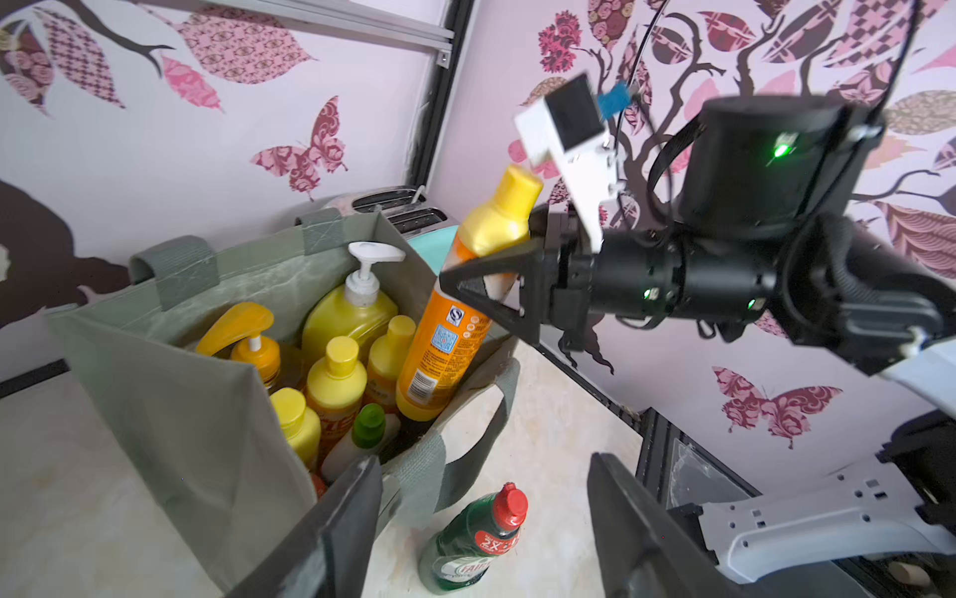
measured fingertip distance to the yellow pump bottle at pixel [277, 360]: 27.6 cm
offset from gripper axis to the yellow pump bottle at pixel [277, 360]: left 18.5 cm, then down 10.2 cm
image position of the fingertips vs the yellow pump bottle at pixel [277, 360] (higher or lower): lower
